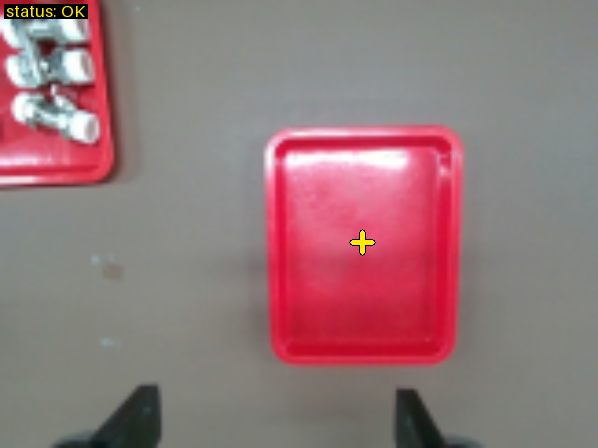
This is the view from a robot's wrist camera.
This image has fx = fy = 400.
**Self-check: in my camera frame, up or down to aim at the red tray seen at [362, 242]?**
up

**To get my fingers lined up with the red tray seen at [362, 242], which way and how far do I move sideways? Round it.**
4in to the right

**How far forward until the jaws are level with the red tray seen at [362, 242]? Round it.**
16in

